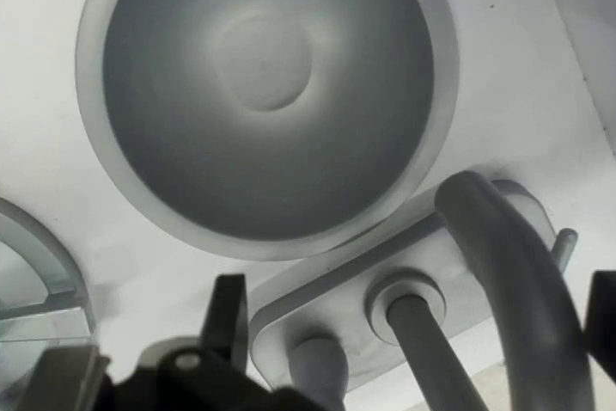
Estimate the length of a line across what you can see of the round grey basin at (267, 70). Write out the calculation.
Real size ≈ 16.4 cm
Opposite edges: (78, 90), (455, 90)
Size in pixels = 455 − 78 = 377 px
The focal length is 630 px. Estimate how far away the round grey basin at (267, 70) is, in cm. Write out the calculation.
Distance = focal length × real size / size in pixels = 630 × 16.4 / 377 = 27.4 cm
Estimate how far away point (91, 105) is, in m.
0.277
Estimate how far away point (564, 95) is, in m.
0.284
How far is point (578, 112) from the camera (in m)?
0.288
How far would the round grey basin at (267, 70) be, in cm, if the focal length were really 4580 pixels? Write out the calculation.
Distance = focal length × real size / size in pixels = 4580 × 16.4 / 377 = 199.2 cm
